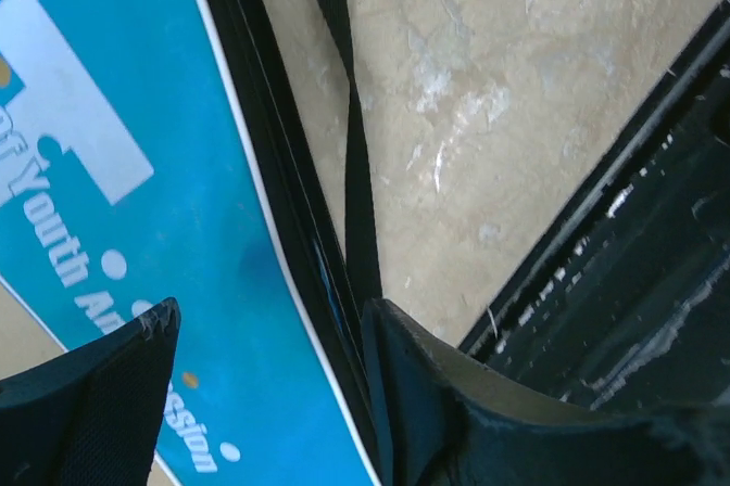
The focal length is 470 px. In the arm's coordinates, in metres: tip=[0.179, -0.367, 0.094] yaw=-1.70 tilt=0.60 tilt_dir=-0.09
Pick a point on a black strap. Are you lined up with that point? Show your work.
Black strap: at (357, 253)
Going straight down, the gripper lands at: (288, 268)
Error right in the picture ≈ 0.032 m
Error up in the picture ≈ -0.005 m, after correcting for the viewing angle (in raw pixels, the point is above the landing spot)
Picture right, in the arm's axes = (cos(yaw), sin(yaw)) = (cos(-1.70), sin(-1.70)) = (-0.129, -0.992)
Picture up, in the arm's axes = (-sin(yaw), cos(yaw)) = (0.992, -0.129)
Move = error right × picture right + error up × picture up = 0.032 × (-0.129, -0.992) + (-0.005) × (0.992, -0.129) = (-0.009, -0.031) m
New position = tip + move = (0.179, -0.367) + (-0.009, -0.031) = (0.170, -0.398) m
Length of the move = √((-0.009)² + (-0.031)²) = 0.032 m
Lined up (within 0.02 m)? 0.032 ≥ 0.02, so no
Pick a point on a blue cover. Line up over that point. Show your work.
Blue cover: at (38, 94)
Going straight down, the gripper lands at: (288, 268)
Error right in the picture ≈ -0.098 m
Error up in the picture ≈ 0.068 m
Picture right, in the arm's axes = (cos(yaw), sin(yaw)) = (cos(-1.70), sin(-1.70)) = (-0.129, -0.992)
Picture up, in the arm's axes = (-sin(yaw), cos(yaw)) = (0.992, -0.129)
Move = error right × picture right + error up × picture up = -0.098 × (-0.129, -0.992) + 0.068 × (0.992, -0.129) = (0.080, 0.088) m
New position = tip + move = (0.179, -0.367) + (0.080, 0.088) = (0.259, -0.279) m
Length of the move = √(0.080² + 0.088²) = 0.119 m
Lined up already (within 0.02 m)? 0.119 ≥ 0.02, so no
